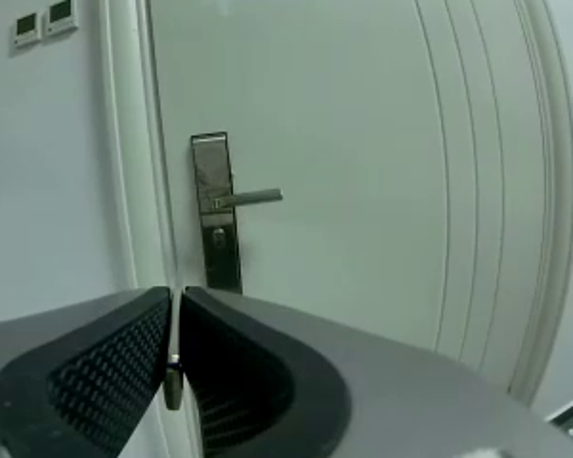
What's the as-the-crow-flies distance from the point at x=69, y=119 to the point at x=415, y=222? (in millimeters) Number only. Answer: 748
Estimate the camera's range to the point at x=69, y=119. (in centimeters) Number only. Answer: 46
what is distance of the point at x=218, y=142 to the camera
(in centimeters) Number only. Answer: 50
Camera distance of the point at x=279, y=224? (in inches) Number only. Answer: 22
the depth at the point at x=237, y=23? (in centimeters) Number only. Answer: 46
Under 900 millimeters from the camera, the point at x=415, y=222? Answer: Yes.
